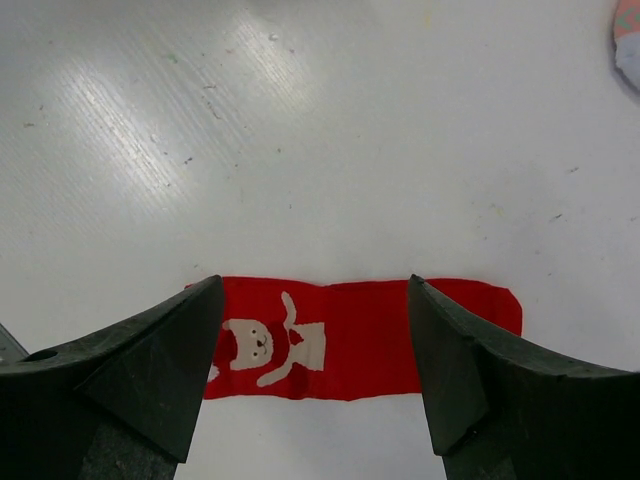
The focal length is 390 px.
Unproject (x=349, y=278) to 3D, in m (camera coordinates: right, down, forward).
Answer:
(0.016, 0.030, 0.289)

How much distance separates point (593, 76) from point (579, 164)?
6.3 cm

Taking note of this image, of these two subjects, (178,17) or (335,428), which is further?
(335,428)

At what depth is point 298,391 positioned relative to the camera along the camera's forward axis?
0.28 m

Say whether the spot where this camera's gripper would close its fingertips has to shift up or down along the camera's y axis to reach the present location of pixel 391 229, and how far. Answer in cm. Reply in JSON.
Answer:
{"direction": "up", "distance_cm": 2.5}

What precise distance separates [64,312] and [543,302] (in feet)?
1.17

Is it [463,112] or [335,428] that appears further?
[335,428]

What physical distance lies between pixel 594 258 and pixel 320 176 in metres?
0.22

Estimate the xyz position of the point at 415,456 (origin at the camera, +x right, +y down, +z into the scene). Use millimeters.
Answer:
(70, 174, 311)

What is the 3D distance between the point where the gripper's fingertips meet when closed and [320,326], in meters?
0.13

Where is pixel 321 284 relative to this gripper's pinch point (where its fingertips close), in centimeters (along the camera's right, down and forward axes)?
(0.0, 1.6, 14.0)

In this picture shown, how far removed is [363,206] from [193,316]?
184 mm

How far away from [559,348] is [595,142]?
0.522 ft

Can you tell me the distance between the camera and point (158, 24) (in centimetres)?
26.0

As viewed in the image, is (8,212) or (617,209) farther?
(617,209)

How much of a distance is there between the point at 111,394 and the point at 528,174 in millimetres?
294

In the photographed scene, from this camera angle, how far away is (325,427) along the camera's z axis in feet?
0.99

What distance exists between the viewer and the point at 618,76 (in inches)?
11.04

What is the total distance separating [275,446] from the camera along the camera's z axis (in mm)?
303

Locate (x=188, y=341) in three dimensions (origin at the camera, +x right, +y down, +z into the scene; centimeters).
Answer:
(-4.0, 3.0, 11.3)

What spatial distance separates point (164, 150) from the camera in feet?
0.89

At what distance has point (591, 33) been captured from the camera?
10.87 inches

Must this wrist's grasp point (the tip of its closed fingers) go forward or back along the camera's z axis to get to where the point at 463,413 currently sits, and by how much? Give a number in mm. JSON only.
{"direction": "back", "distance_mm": 64}

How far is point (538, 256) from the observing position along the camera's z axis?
295mm

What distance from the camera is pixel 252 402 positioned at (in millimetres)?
297
